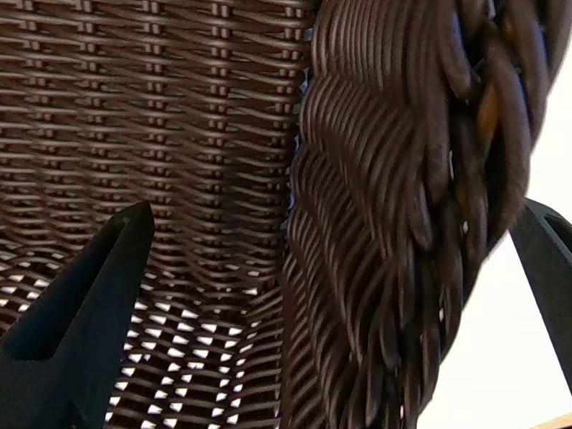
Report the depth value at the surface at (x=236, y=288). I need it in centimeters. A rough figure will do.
The depth is 18 centimeters.

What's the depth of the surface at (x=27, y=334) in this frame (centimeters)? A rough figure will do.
Depth: 8 centimeters.

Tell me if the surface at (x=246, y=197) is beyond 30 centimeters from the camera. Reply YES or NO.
NO

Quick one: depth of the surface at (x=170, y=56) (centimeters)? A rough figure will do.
15 centimeters or so.

